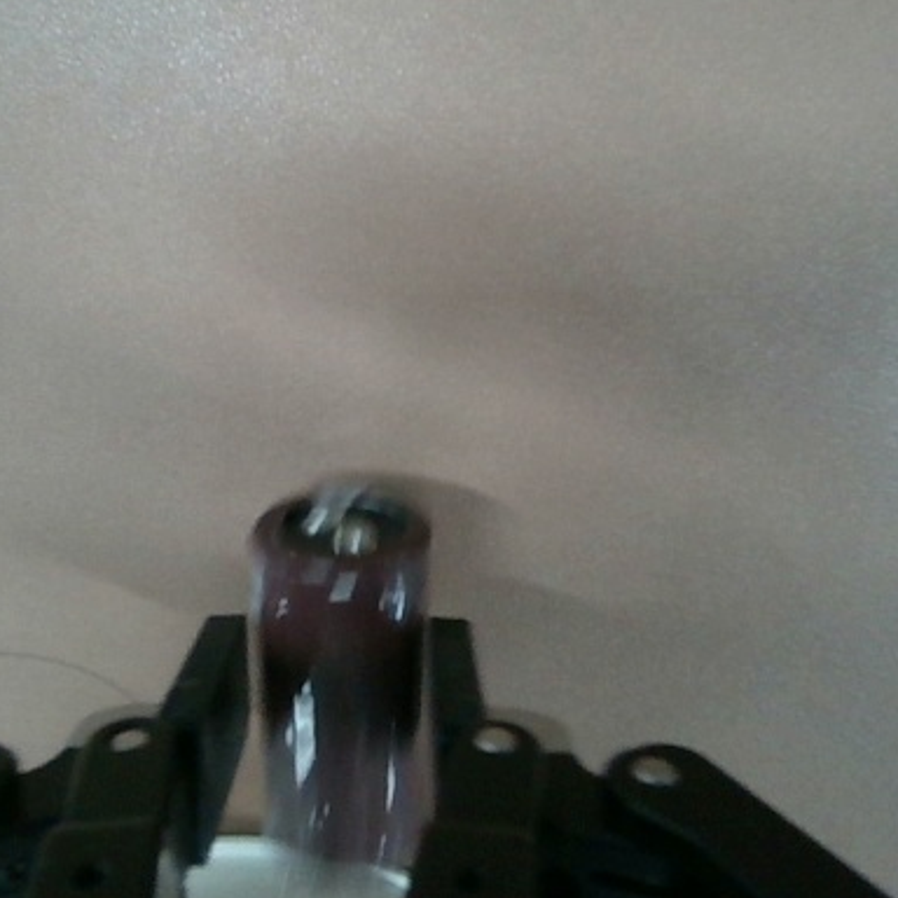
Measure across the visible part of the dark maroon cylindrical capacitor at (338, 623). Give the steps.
Actual span: about 6.1 cm
Endpoints: (330, 859), (343, 487)
Apparent span = sqrt((343 - 330)^2 + (859 - 487)^2) = 372 px
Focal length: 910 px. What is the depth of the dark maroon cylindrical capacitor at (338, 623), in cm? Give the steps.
Distance from the camera = focal length * actual span / apparent span = 910 * 6.1 / 372 = 14.9 cm
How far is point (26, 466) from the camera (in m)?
0.18
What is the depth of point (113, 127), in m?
0.16
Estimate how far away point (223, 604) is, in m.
0.18
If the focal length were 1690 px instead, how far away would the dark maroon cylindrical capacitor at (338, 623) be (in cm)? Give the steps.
Distance from the camera = focal length * actual span / apparent span = 1690 * 6.1 / 372 = 27.7 cm
